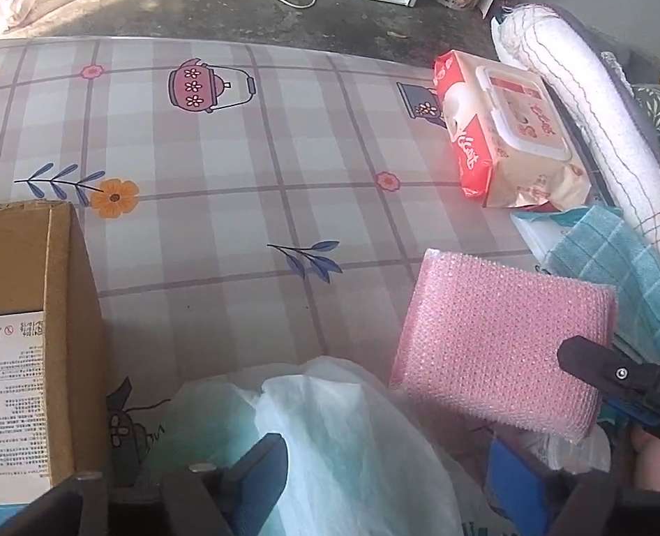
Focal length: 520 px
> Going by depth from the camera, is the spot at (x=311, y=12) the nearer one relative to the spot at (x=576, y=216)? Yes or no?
No.
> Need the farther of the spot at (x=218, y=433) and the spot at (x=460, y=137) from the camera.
The spot at (x=460, y=137).
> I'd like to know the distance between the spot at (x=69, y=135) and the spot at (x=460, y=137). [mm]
~322 mm.
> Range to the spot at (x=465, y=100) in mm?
~434 mm.
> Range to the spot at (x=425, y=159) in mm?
~448 mm.
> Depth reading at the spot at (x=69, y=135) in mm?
~367 mm.
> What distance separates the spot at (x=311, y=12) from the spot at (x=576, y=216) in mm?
~1238 mm.
